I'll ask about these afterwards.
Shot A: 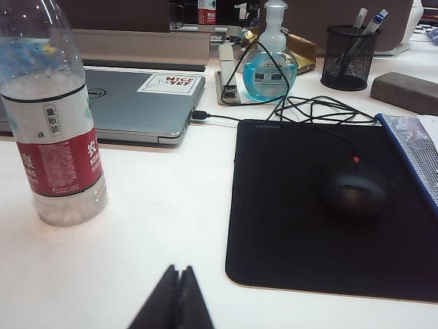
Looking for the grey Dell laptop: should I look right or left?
Left

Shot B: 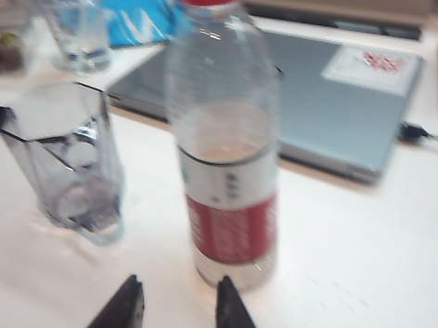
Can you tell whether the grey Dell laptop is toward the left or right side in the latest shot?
Right

